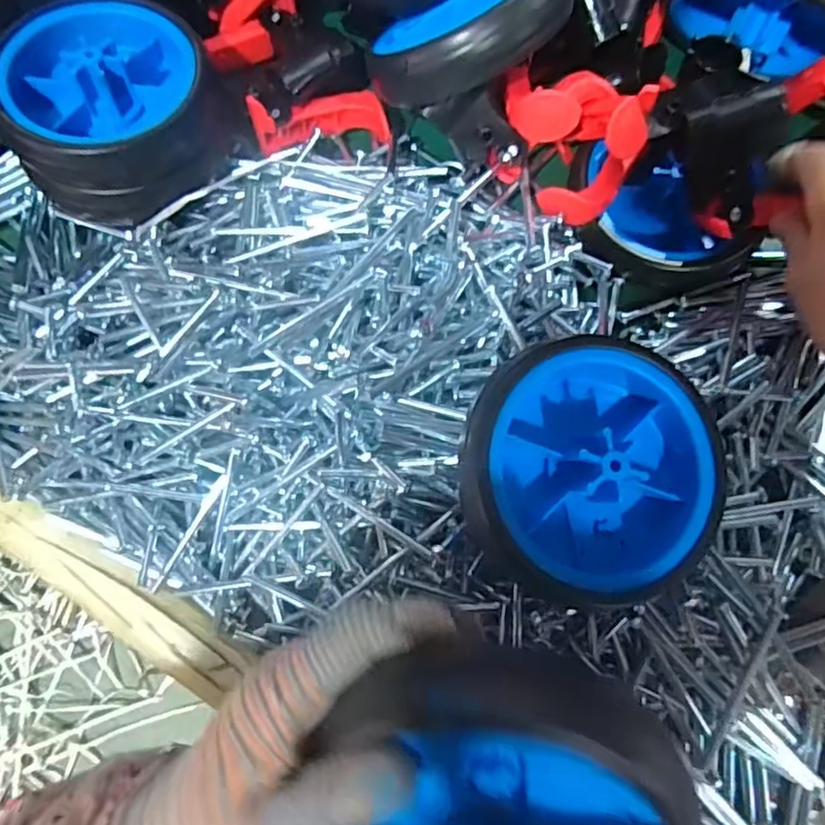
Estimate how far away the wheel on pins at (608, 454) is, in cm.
31.9
